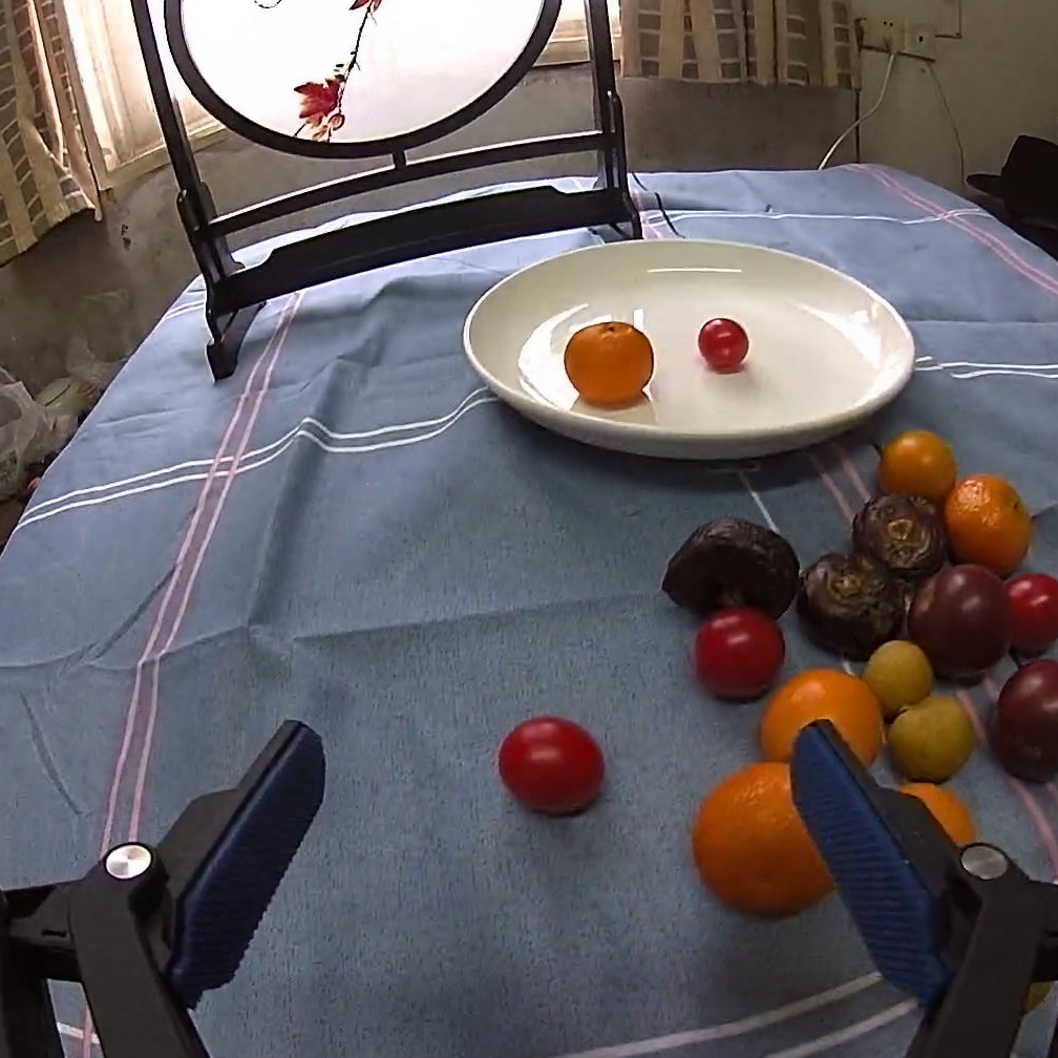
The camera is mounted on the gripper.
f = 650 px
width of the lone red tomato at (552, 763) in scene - 3.2 centimeters
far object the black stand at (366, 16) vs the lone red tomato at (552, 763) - the black stand
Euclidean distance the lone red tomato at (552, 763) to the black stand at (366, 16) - 50.1 centimeters
